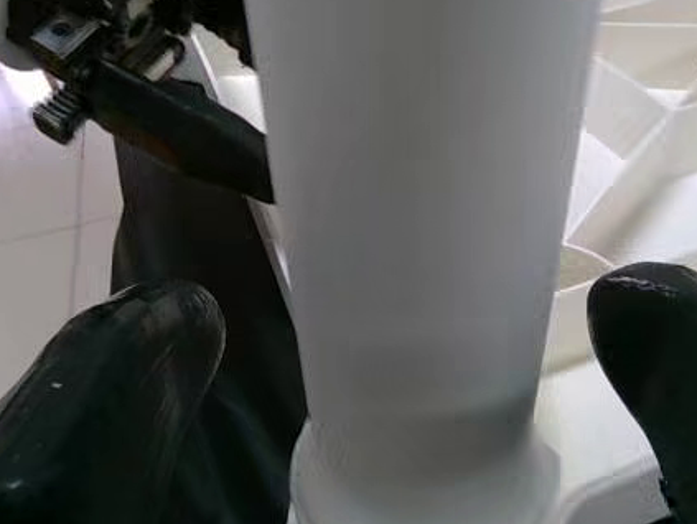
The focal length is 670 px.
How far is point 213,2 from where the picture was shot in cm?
22.7

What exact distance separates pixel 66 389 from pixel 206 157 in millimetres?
126

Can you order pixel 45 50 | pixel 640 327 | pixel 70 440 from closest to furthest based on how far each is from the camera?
pixel 70 440, pixel 640 327, pixel 45 50

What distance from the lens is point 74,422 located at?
6.3 centimetres

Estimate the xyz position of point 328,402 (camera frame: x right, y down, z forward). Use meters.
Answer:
(-0.003, 0.021, 0.100)

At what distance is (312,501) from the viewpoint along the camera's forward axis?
0.12 metres

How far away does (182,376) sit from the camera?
85 mm

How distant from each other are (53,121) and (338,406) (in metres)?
0.14

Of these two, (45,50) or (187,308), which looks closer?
(187,308)

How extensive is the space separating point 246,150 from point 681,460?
0.441ft

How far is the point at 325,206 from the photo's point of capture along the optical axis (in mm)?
80

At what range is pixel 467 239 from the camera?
3.10 inches

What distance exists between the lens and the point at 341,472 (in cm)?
10.8

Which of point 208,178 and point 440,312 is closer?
point 440,312

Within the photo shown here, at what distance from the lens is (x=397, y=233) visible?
3.02 inches

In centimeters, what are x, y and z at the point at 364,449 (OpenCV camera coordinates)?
(0.2, 2.8, 10.0)

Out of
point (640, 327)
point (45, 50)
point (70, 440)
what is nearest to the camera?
point (70, 440)

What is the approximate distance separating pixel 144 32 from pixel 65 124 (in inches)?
1.44

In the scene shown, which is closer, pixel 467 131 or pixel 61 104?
pixel 467 131

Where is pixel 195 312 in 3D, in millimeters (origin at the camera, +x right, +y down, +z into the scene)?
(-20, 7, 89)

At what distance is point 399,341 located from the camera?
85mm
